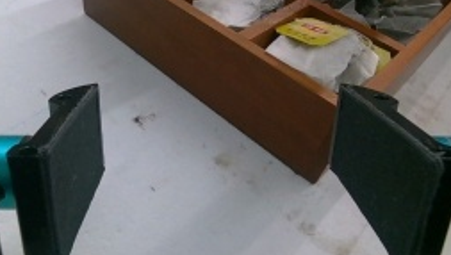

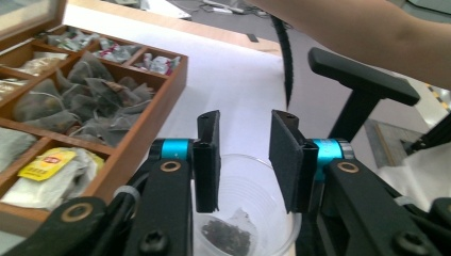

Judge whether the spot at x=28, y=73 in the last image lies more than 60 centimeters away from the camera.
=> no
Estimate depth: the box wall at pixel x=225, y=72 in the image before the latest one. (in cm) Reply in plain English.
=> The z-distance from the camera to the box wall at pixel x=225, y=72 in the image before the latest one is 19.9 centimeters.
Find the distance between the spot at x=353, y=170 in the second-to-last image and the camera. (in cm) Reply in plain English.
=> The distance from the camera to the spot at x=353, y=170 in the second-to-last image is 10.4 centimeters.
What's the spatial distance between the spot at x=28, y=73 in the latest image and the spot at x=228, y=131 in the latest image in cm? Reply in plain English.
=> Taking depth into account, the spot at x=28, y=73 in the latest image and the spot at x=228, y=131 in the latest image are 24.4 centimeters apart.
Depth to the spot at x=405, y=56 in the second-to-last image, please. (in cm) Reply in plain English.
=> The camera sees the spot at x=405, y=56 in the second-to-last image at a depth of 20.0 centimeters.
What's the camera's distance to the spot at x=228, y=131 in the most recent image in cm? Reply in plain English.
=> From where the picture was taken, the spot at x=228, y=131 in the most recent image is about 31.6 centimeters away.
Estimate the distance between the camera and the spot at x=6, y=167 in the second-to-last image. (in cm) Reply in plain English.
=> The distance between the lens and the spot at x=6, y=167 in the second-to-last image is 7.4 centimeters.
